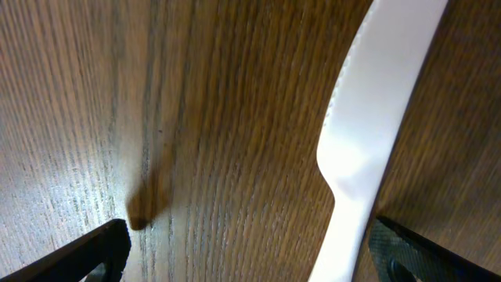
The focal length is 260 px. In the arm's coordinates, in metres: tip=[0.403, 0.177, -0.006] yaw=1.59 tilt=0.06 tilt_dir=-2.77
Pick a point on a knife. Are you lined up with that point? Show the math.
Knife: pixel (387, 53)
Spot straight below the gripper: (249, 226)
Gap right in the image: about 0.038 m
Gap up in the image: about 0.063 m
Image right, in the arm's axes = (cos(yaw), sin(yaw)) = (cos(1.59), sin(1.59)) = (-0.019, 1.000)
Image up, in the arm's axes = (-sin(yaw), cos(yaw)) = (-1.000, -0.019)
Move = gap right * image right + gap up * image up = 0.038 * (-0.019, 1.000) + 0.063 * (-1.000, -0.019) = (-0.064, 0.037) m
New position = tip + move = (0.403, 0.177) + (-0.064, 0.037) = (0.339, 0.214) m
Distance to move = sqrt((-0.064)^2 + 0.037^2) = 0.074 m
Lined up (within 0.02 m)? 0.074 >= 0.02, so no
